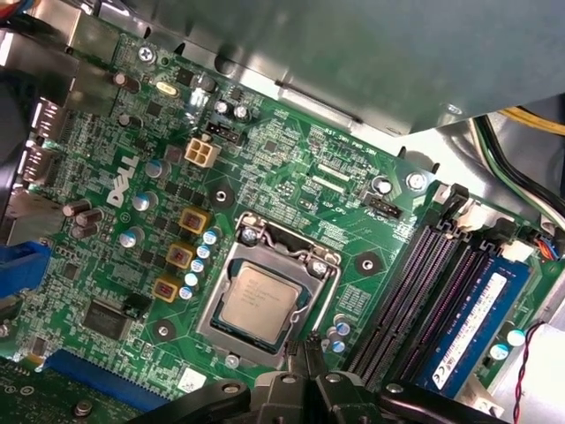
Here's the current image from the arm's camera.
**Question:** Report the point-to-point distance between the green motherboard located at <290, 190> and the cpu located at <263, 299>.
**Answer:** About 5.2 cm.

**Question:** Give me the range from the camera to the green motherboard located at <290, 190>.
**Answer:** About 16.1 cm.

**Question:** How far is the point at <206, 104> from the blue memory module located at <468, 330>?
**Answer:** About 14.9 cm.

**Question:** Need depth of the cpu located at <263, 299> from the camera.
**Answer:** About 16.2 cm.

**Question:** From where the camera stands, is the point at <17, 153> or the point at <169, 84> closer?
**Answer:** The point at <17, 153>.

